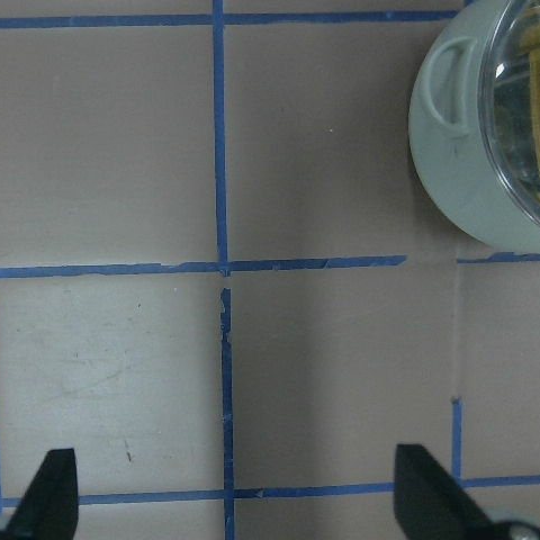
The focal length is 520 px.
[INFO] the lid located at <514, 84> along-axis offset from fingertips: 23.5 cm
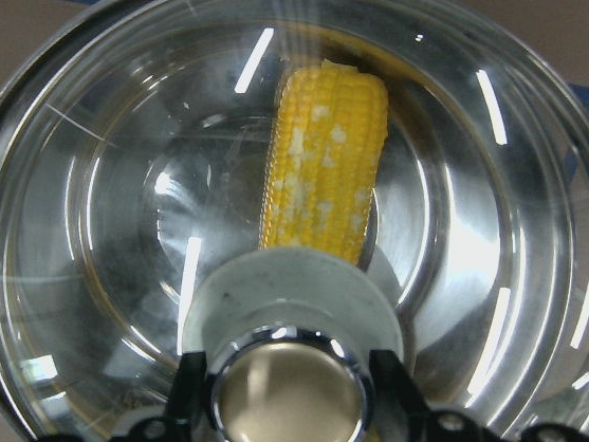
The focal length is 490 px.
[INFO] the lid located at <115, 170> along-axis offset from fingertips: 10.9 cm
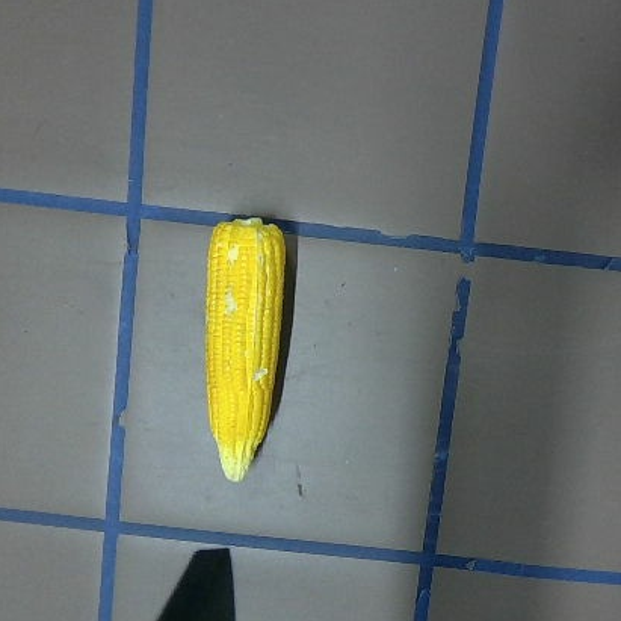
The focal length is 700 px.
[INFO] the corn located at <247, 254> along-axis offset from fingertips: 30.9 cm
